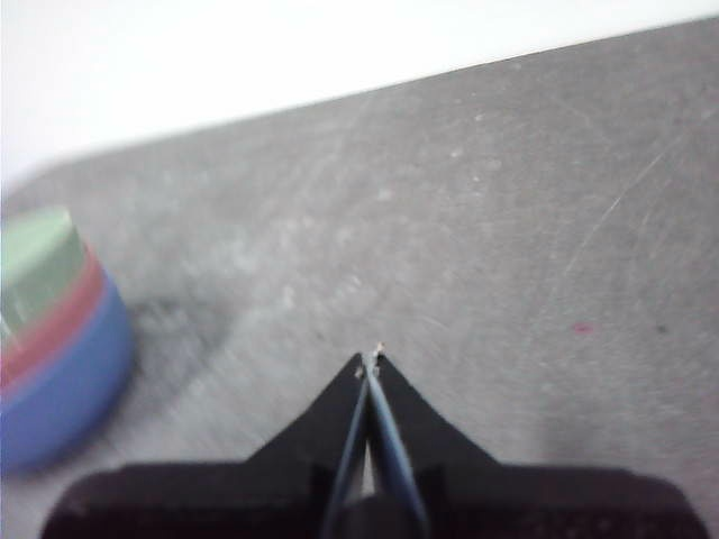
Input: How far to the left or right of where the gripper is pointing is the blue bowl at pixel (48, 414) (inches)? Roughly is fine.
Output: Left by 7 in.
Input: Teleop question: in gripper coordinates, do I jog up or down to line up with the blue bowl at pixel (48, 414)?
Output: Down.
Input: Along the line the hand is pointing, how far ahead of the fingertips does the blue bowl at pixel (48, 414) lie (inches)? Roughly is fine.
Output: Around 5 in.
